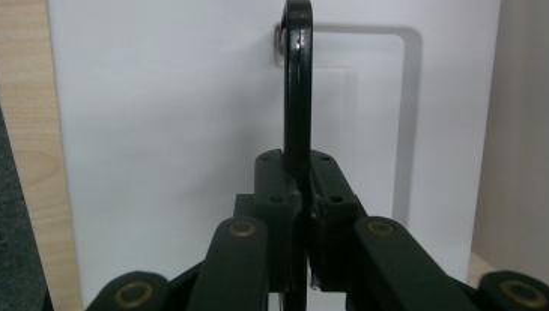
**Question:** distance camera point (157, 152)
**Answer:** 17 cm

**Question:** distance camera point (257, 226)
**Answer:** 7 cm

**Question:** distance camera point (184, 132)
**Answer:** 17 cm

